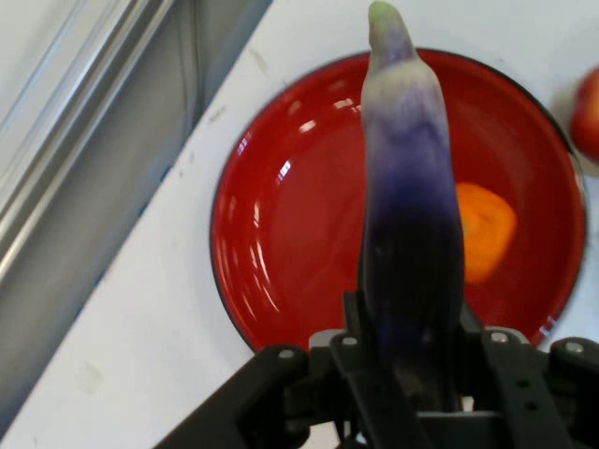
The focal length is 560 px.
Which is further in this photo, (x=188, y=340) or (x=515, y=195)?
(x=188, y=340)

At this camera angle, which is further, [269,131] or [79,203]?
[79,203]

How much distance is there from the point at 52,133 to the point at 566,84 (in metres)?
0.411

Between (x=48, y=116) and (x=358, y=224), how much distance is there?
0.957 ft

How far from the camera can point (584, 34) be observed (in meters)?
0.385

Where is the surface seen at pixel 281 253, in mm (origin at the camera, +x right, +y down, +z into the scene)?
(-14, 22, 417)

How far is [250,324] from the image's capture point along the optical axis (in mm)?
395

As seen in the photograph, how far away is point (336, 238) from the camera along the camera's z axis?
0.408 m

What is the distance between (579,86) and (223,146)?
0.252 meters

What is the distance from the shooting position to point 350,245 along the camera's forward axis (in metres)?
0.405

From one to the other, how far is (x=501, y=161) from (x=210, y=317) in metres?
0.236

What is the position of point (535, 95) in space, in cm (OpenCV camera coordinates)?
(16.0, -8.7, 38.8)

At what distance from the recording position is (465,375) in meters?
0.147

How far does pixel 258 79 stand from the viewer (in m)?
0.445

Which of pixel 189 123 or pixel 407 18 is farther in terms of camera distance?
pixel 189 123

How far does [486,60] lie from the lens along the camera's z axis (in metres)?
0.401

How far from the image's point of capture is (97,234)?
2.408ft

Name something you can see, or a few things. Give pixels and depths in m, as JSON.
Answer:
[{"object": "eggplant", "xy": [409, 215], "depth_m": 0.143}, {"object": "red plate", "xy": [282, 235], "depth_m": 0.419}]
